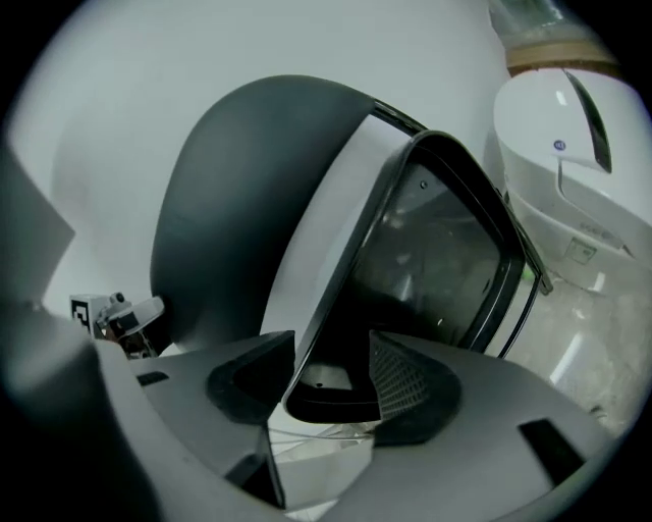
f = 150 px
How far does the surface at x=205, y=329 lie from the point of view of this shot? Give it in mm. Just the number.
160
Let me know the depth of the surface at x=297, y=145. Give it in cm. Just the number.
14
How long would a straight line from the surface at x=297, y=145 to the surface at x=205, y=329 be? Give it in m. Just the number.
0.25
